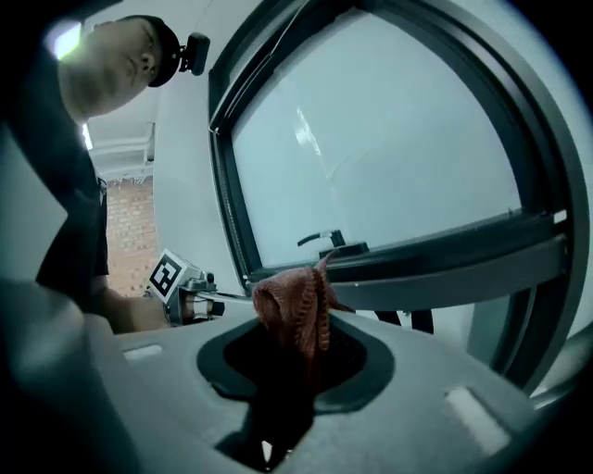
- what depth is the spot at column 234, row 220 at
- The spot at column 234, row 220 sits about 528 mm away.
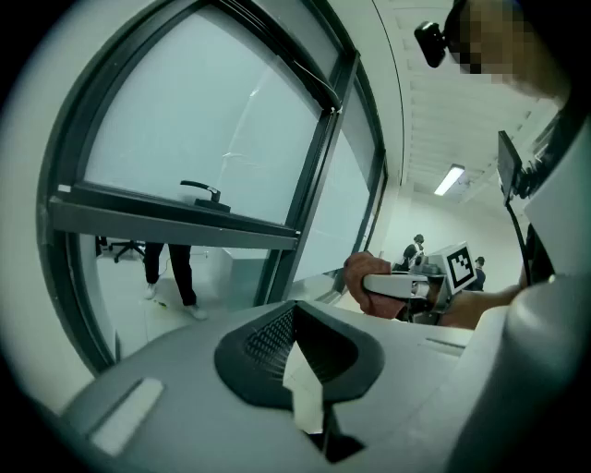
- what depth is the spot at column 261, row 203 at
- The spot at column 261, row 203 sits about 553 mm away.
